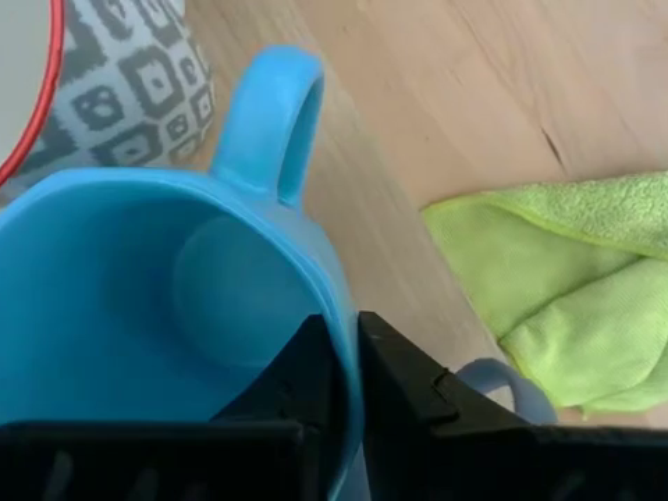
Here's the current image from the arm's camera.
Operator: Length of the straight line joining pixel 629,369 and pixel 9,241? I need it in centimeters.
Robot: 34.6 cm.
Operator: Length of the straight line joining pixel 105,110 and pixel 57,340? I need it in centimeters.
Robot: 6.0 cm.
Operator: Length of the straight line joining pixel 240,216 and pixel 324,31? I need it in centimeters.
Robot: 27.4 cm.
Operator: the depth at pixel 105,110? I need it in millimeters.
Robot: 99 mm.
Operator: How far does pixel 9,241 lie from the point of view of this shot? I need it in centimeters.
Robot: 8.8 cm.
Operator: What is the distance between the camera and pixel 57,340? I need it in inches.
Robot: 4.4 in.
